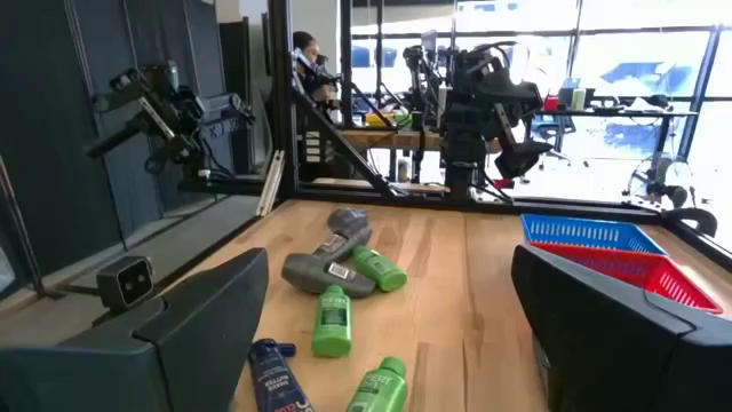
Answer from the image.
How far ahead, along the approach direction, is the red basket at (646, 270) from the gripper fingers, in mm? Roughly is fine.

277 millimeters

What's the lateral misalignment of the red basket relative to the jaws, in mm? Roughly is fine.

Right: 314 millimeters

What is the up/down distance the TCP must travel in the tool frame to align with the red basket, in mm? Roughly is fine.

Down: 162 millimeters

